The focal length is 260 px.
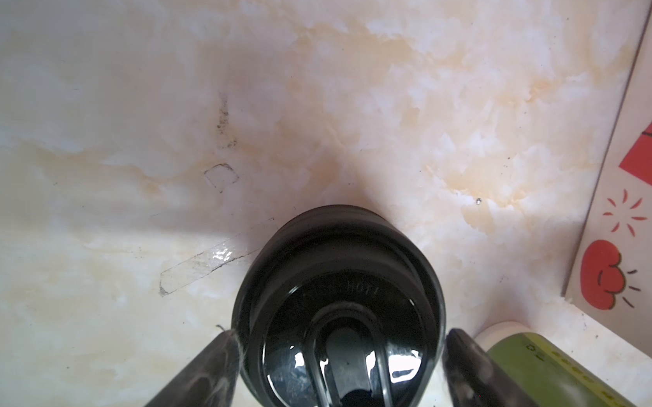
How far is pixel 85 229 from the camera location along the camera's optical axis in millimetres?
128

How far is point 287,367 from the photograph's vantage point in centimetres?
9.8

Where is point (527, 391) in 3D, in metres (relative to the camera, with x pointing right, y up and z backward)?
(0.109, -0.095, -0.136)

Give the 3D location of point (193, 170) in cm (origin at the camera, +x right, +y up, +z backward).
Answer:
(-6.2, 1.5, -12.6)

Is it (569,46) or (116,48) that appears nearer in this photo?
(116,48)

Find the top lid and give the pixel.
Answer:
(341, 300)

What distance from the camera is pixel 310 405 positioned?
0.331ft

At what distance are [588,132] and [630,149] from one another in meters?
0.021

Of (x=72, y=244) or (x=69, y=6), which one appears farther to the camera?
(x=72, y=244)

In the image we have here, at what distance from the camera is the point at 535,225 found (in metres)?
0.161

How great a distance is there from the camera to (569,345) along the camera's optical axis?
201mm

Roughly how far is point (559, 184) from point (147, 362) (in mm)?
262

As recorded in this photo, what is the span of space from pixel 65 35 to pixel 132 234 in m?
0.080

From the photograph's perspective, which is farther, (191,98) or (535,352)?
(535,352)

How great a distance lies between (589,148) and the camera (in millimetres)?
149

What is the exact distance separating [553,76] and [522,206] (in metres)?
0.070

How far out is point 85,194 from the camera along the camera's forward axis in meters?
0.124

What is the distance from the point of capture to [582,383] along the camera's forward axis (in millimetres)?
123
